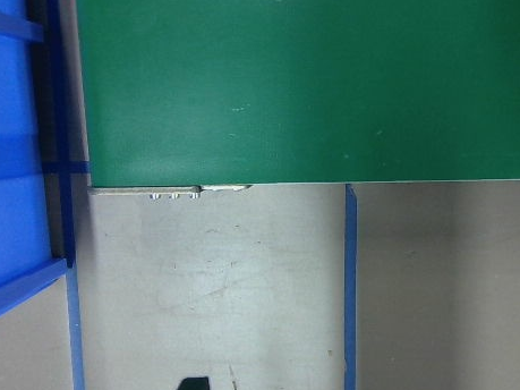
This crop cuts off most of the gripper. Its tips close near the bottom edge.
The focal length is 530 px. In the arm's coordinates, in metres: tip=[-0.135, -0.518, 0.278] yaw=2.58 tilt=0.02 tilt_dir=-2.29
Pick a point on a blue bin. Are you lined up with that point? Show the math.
Blue bin: pixel (13, 264)
Where the gripper would land: (351, 234)
Gap right in the picture ≈ -0.252 m
Gap up in the picture ≈ -0.010 m
Picture right, in the arm's axes = (cos(yaw), sin(yaw)) = (cos(2.58), sin(2.58)) = (-0.846, 0.533)
Picture up, in the arm's axes = (-sin(yaw), cos(yaw)) = (-0.533, -0.846)
Move = gap right * picture right + gap up * picture up = -0.252 * (-0.846, 0.533) + (-0.010) * (-0.533, -0.846) = (0.219, -0.126) m
New position = tip + move = (-0.135, -0.518) + (0.219, -0.126) = (0.084, -0.644) m
Distance to move = sqrt(0.219^2 + (-0.126)^2) = 0.253 m
Lined up (within 0.02 m)? 0.253 >= 0.02, so no
